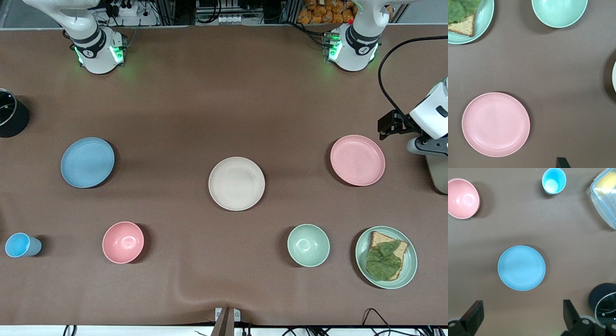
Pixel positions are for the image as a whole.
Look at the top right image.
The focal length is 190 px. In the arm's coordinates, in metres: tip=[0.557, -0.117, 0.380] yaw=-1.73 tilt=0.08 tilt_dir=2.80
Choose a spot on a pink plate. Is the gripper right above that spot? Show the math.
Pink plate: pixel (495, 124)
Spot straight below the gripper: (511, 98)
Gap right in the picture ~ -0.050 m
Gap up in the picture ~ -0.082 m
Picture right, in the arm's axes = (cos(yaw), sin(yaw)) = (cos(-1.73), sin(-1.73)) = (-0.159, -0.987)
Picture up, in the arm's axes = (-sin(yaw), cos(yaw)) = (0.987, -0.159)
Move = gap right * picture right + gap up * picture up = -0.050 * (-0.159, -0.987) + (-0.082) * (0.987, -0.159) = (-0.073, 0.062) m
New position = tip + move = (0.557, -0.117) + (-0.073, 0.062) = (0.484, -0.055) m
Length of the move = sqrt((-0.073)**2 + 0.062**2) = 0.096 m
Lined up (within 0.02 m)? 0.096 >= 0.02, so no
